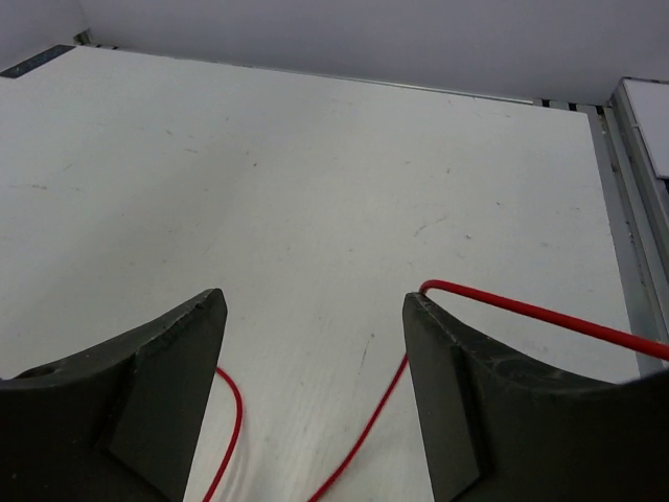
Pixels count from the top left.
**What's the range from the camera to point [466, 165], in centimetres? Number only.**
36.5

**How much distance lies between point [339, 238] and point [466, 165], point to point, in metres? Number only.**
0.147

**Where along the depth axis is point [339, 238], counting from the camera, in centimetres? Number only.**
30.5

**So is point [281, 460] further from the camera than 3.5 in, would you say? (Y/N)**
Y

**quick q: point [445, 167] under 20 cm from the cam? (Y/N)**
N

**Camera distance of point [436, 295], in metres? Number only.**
0.271

